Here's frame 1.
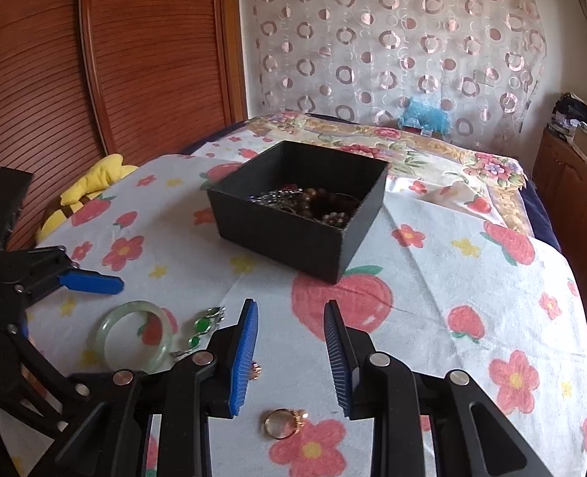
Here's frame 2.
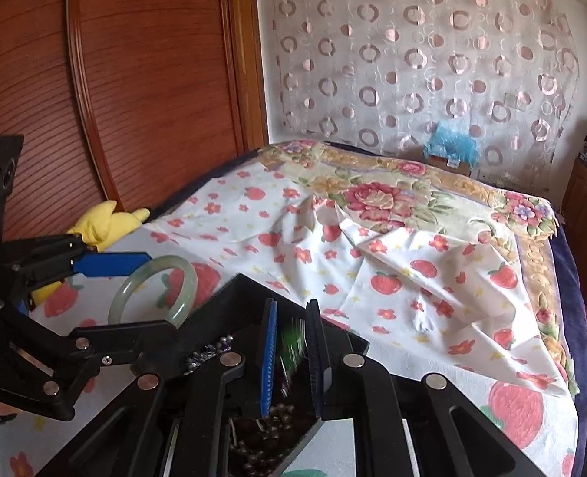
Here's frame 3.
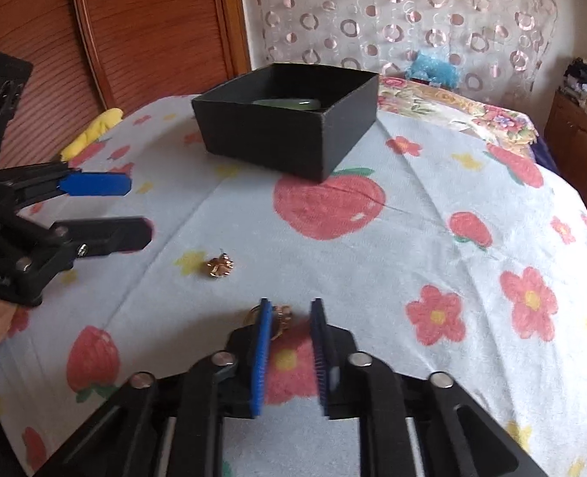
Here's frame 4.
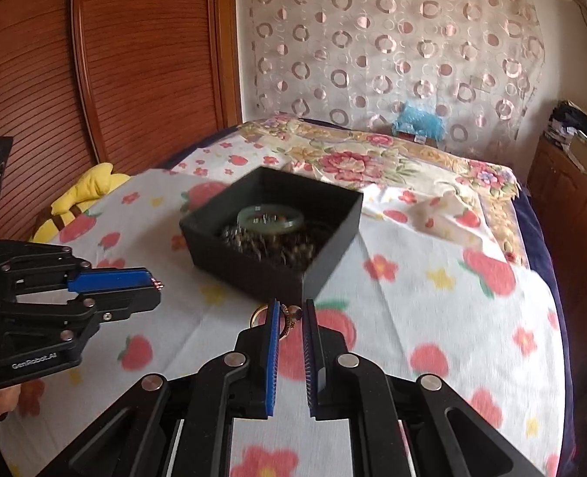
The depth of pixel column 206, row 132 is 1221 millimeters.
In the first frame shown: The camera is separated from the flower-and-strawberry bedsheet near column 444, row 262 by 220 millimeters.
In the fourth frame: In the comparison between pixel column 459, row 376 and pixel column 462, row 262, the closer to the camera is pixel column 459, row 376.
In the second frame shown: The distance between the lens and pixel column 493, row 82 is 1122 millimeters.
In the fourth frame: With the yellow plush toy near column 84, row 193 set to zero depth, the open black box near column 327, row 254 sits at -306 millimeters.
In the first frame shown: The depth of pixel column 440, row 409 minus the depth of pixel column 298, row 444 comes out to -60 millimeters.
